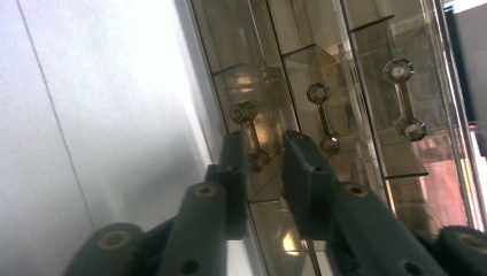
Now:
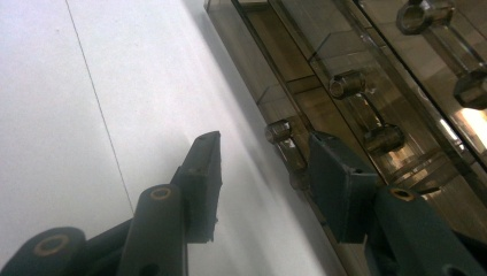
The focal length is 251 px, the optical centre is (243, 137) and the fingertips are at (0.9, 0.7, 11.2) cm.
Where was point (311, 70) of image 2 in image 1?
[281, 64]
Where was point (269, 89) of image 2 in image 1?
[239, 66]
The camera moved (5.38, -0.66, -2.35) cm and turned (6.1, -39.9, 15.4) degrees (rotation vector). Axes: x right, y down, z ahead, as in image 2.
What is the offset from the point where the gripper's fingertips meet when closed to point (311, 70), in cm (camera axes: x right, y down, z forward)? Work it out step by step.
In image 1: (281, 64)
Lens distortion: small
Corrected for the turn = (281, 64) rotated by (-6.1, 39.9, -15.4) degrees = (484, 28)
Shift in x = 484 − 311 = 173 px
Pixels from centre = 484 − 243 = 241 px
Depth = (focal length × move right − pixels from centre × move ahead) ÷ shift = (251 × 5.38 − 241 × (-2.35)) ÷ 173 = (1350.38 − (-566.35)) ÷ 173 = 1916.73 ÷ 173 = 11.1 cm
Right of the camera = (x − centre x) × depth ÷ focal length = (311 − 243) × 11.1 ÷ 251 = 3.0 cm
Down from the camera = (y − centre y) × depth ÷ focal length = (70 − 137) × 11.1 ÷ 251 = -3.0 cm
Offset = (right, down, depth) − fingertips = (3.0, -3.0, 11.1) − (0.9, 0.7, 11.2) = (2.1, -3.7, -0.1) cm
Between the fingers? no
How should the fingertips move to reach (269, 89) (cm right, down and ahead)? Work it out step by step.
In image 1: (239, 66)
Lens distortion: small
Corrected for the turn = (239, 66) rotated by (-6.1, 39.9, -15.4) degrees = (418, 58)
Shift in x = 418 − 269 = 149 px
Pixels from centre = 418 − 243 = 175 px
Depth = (focal length × move right − pixels from centre × move ahead) ÷ shift = (251 × 5.38 − 175 × (-2.35)) ÷ 149 = (1350.38 − (-411.25)) ÷ 149 = 1761.63 ÷ 149 = 11.8 cm
Right of the camera = (x − centre x) × depth ÷ focal length = (269 − 243) × 11.8 ÷ 251 = 1.2 cm
Down from the camera = (y − centre y) × depth ÷ focal length = (89 − 137) × 11.8 ÷ 251 = -2.3 cm
Offset = (right, down, depth) − fingertips = (1.2, -2.3, 11.8) − (0.9, 0.7, 11.2) = (0.3, -3.0, 0.6) cm
Between the fingers? no
